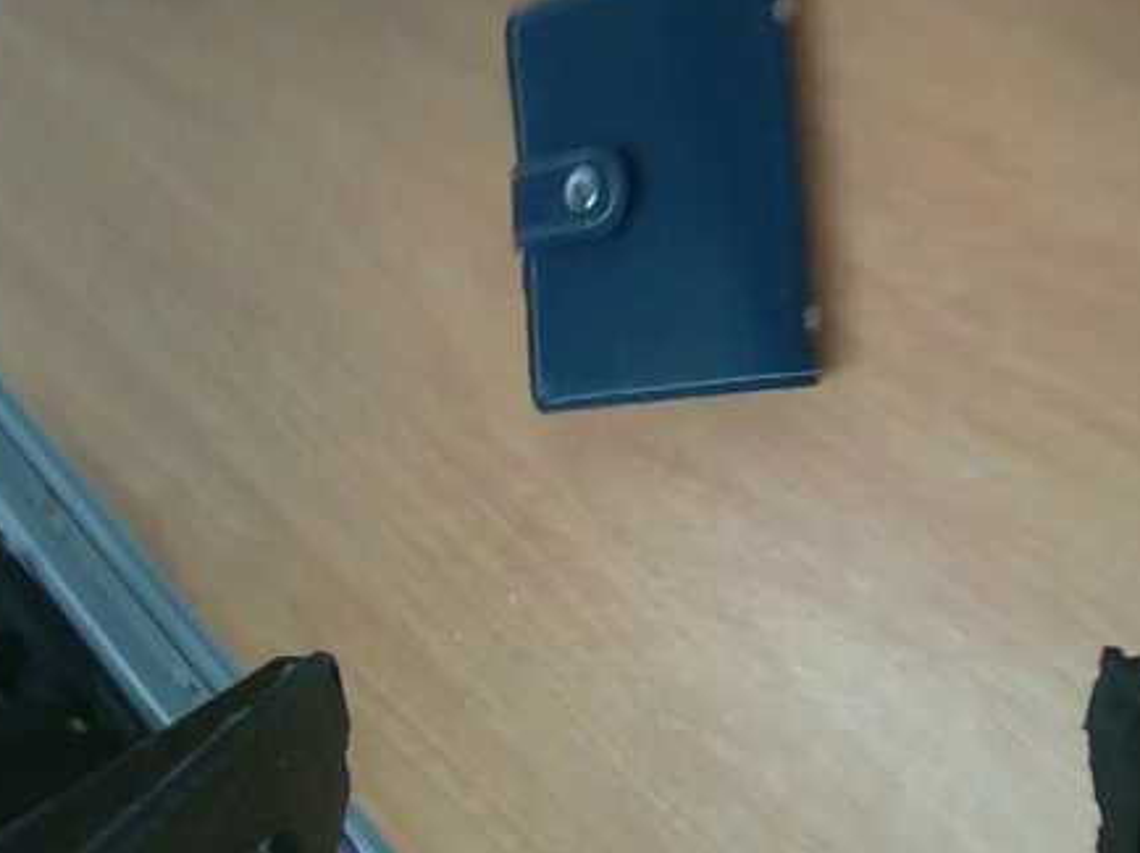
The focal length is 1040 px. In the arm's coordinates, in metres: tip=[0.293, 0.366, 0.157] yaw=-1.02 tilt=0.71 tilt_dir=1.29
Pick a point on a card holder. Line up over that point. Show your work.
Card holder: at (655, 122)
Spot straight below the gripper: (1052, 538)
Offset right in the picture ≈ -0.084 m
Offset up in the picture ≈ 0.094 m
Picture right, in the arm's axes = (cos(yaw), sin(yaw)) = (cos(-1.02), sin(-1.02)) = (0.523, -0.852)
Picture up, in the arm's axes = (-sin(yaw), cos(yaw)) = (0.852, 0.523)
Move = offset right × picture right + offset up × picture up = -0.084 × (0.523, -0.852) + 0.094 × (0.852, 0.523) = (0.036, 0.121) m
Target = tip + move = (0.293, 0.366) + (0.036, 0.121) = (0.329, 0.487) m
Length of the move = √(0.036² + 0.121²) = 0.126 m
Lined up before the move (within 0.02 m)? 0.126 ≥ 0.02, so no
